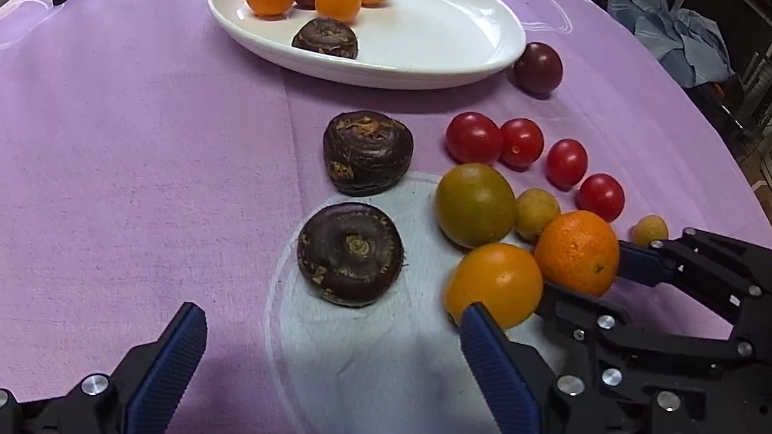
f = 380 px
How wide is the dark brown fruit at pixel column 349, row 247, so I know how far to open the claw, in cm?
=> About 4.2 cm
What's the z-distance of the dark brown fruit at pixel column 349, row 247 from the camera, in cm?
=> About 14.9 cm
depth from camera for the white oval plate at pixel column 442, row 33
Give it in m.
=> About 0.285 m
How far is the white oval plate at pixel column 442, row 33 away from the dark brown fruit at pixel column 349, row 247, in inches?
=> About 9.0 in
